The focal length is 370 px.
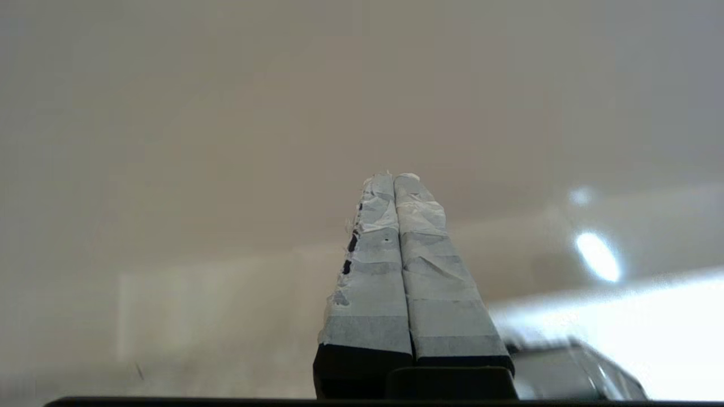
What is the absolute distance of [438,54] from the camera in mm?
250

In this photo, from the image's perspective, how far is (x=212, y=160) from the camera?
0.232 metres

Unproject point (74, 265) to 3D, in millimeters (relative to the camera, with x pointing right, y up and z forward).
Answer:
(-169, -33, 215)

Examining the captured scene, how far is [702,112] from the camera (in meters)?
0.234

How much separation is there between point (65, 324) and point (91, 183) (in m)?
0.084

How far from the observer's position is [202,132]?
0.237 m

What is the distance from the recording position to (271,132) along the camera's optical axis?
237mm

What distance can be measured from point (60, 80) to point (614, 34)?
37.9 centimetres

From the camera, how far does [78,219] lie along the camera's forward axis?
0.729ft

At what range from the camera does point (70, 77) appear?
0.248 m

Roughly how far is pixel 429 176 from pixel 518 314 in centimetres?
9.5

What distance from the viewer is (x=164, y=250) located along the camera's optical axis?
217 mm

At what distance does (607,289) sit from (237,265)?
0.212 metres

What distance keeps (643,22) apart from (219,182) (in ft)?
1.003

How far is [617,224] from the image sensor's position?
21.7 centimetres

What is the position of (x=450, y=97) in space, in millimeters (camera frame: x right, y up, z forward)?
(58, 73, 242)

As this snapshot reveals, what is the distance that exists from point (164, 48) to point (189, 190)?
108 millimetres

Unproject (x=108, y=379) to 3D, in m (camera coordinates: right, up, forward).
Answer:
(-0.136, -0.092, 0.196)
